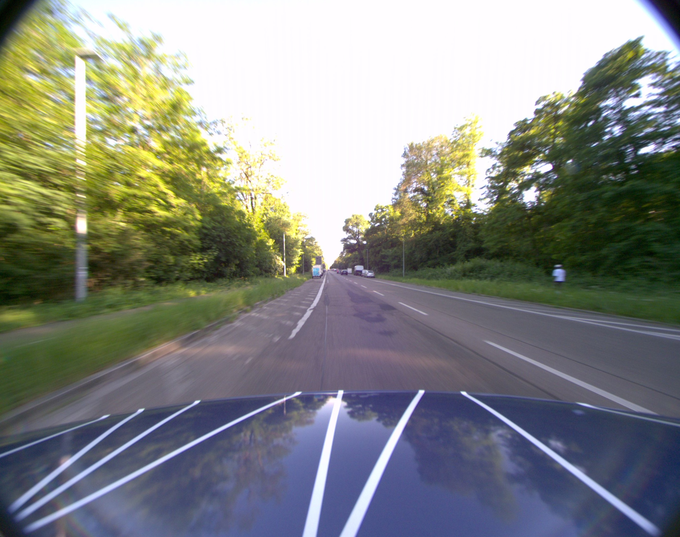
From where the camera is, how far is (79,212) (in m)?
7.54

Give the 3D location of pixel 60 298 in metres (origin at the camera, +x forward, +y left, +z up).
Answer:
(8.94, 10.52, -1.01)

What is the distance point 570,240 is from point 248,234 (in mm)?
22939

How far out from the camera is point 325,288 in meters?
21.4

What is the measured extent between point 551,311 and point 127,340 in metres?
12.6

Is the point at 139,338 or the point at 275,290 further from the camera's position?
the point at 275,290

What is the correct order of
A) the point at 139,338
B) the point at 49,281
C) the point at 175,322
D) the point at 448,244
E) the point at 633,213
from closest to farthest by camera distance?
the point at 139,338, the point at 175,322, the point at 49,281, the point at 633,213, the point at 448,244

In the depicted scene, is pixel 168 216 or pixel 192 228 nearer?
pixel 168 216

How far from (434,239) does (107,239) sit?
37.5 m

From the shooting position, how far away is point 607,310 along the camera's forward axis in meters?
8.30

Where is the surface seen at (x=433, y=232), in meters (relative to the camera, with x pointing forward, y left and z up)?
(40.31, -15.47, 6.48)

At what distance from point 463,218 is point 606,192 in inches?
774

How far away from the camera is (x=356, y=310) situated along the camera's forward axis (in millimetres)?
9137

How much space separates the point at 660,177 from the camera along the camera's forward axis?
12.9m

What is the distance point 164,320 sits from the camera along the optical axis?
17.7 feet

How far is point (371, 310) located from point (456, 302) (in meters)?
4.57

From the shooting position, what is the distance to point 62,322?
6.91m

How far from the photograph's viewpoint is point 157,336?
4.95 meters

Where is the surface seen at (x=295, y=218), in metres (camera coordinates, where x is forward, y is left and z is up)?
(65.68, 12.64, 14.48)

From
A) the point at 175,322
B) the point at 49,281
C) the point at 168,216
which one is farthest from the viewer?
the point at 168,216

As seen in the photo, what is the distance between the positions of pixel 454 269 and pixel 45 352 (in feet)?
101

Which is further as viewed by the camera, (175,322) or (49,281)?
(49,281)

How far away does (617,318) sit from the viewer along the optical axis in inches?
308
